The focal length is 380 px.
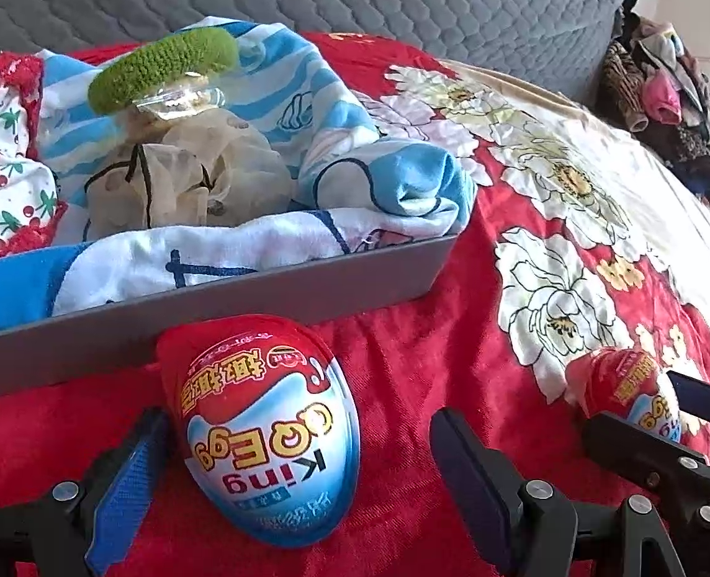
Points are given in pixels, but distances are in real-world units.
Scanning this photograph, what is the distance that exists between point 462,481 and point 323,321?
8.2cm

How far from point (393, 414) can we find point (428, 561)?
0.177ft

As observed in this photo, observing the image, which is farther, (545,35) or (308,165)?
(545,35)

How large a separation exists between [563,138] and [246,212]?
0.570 metres

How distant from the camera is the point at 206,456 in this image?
8.4cm

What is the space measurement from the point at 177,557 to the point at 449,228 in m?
0.148

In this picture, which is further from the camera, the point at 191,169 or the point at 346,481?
the point at 191,169

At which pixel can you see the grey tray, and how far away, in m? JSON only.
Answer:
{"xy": [251, 305], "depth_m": 0.122}

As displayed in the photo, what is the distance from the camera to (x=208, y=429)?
3.32 inches

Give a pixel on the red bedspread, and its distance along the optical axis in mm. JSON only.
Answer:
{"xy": [437, 355], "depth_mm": 152}

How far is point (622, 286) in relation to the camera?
217 millimetres

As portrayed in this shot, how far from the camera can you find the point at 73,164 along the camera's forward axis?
176 millimetres

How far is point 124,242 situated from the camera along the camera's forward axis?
0.099m

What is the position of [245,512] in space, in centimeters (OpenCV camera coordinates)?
(-2.7, 5.7, 8.3)

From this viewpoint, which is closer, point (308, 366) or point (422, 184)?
point (308, 366)

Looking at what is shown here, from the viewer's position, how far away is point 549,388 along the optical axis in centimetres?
15.4

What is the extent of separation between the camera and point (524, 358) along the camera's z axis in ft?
0.525

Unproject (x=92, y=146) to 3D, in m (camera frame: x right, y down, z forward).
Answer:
(-0.163, -0.095, 0.190)

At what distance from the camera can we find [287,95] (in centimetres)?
24.1
